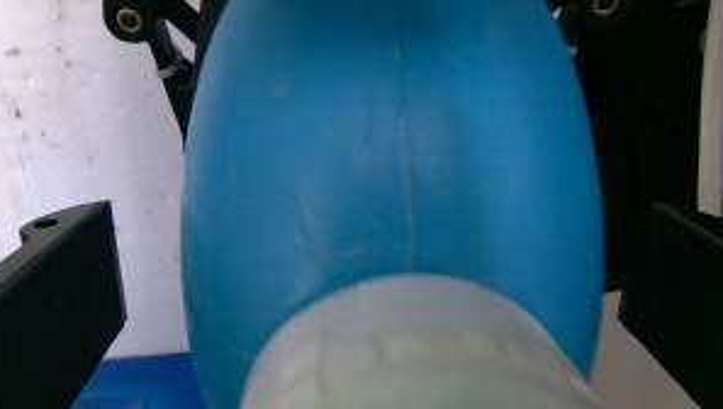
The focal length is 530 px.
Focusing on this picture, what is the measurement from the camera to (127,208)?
0.28 metres

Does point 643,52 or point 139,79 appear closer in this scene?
point 139,79

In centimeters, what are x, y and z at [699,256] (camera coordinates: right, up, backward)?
(5.2, -0.8, -8.6)

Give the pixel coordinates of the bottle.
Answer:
(393,166)

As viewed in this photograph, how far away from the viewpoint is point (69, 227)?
82 mm

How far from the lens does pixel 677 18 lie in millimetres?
356

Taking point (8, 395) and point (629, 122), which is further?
point (629, 122)

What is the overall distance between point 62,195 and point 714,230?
0.29 metres

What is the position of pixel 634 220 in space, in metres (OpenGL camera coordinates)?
(0.187, -0.011, -0.377)

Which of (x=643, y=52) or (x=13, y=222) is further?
(x=643, y=52)

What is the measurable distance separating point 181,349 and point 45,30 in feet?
0.62

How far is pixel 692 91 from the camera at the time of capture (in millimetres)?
363

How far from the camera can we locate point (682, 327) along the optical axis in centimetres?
8.9

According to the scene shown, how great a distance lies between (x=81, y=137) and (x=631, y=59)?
34.2 cm

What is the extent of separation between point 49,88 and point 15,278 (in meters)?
0.24

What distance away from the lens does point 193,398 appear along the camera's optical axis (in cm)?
26.1

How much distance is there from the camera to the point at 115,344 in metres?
0.30

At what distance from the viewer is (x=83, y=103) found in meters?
0.27
